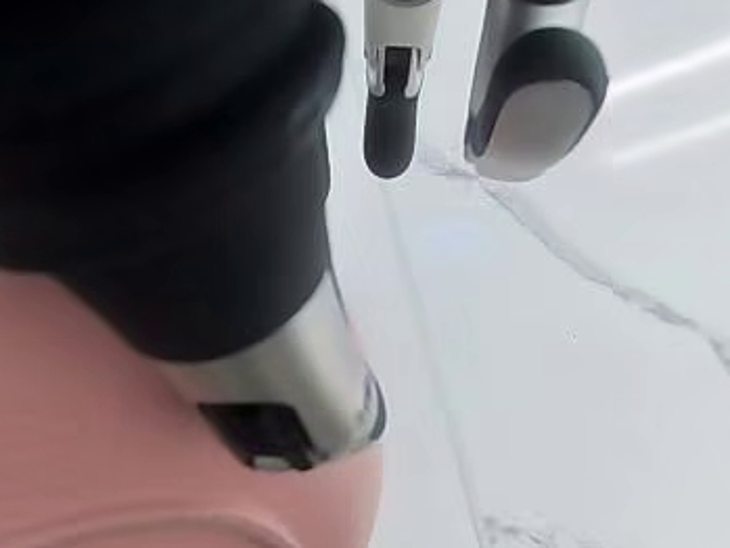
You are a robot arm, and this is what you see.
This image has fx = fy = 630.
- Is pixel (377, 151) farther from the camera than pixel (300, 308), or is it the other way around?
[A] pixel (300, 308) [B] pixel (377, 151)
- B
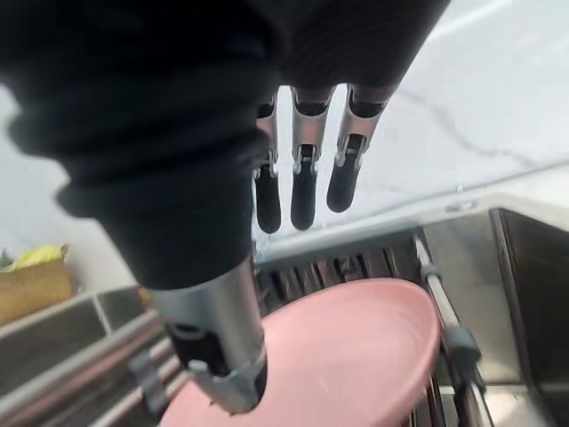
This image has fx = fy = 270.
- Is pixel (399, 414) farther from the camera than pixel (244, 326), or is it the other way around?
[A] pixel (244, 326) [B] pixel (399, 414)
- B
